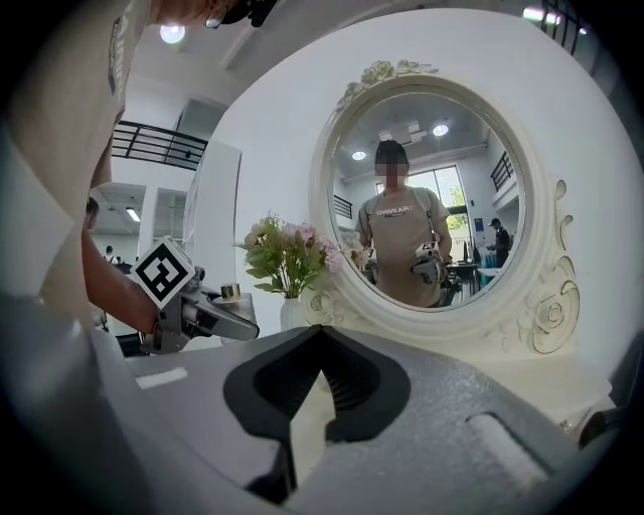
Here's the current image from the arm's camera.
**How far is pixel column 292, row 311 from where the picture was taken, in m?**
0.328

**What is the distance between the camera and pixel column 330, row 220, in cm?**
40.2

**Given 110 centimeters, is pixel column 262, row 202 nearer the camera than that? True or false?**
true

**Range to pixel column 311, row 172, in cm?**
40.5

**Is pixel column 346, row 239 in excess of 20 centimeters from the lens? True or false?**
true

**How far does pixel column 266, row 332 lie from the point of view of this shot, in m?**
0.655

